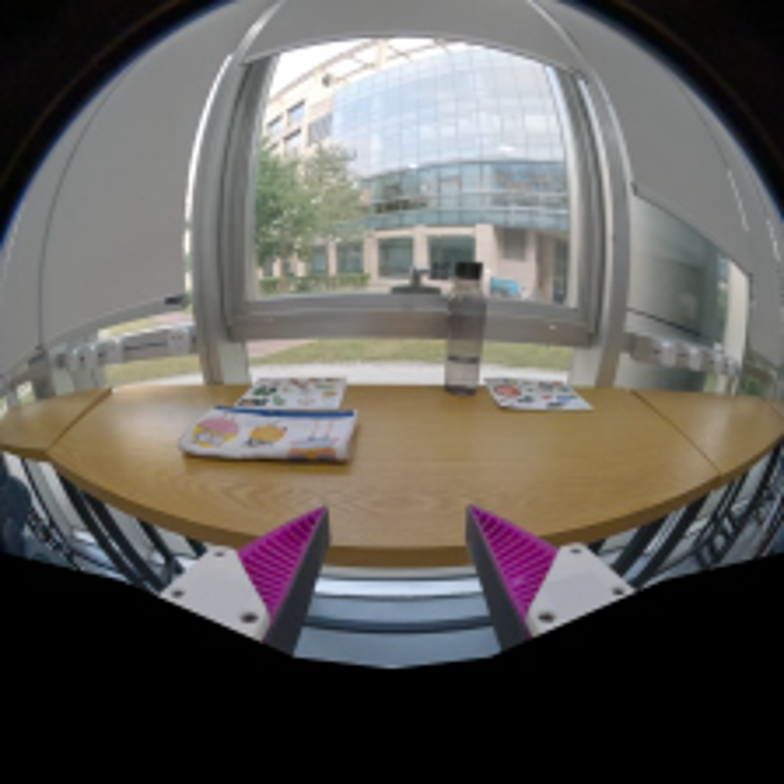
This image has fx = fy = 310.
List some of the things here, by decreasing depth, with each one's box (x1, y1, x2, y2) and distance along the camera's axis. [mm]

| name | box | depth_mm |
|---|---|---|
| white sticker sheet | [486, 378, 592, 410] | 587 |
| white sticker sheet | [234, 378, 346, 410] | 586 |
| clear water bottle | [444, 262, 486, 396] | 523 |

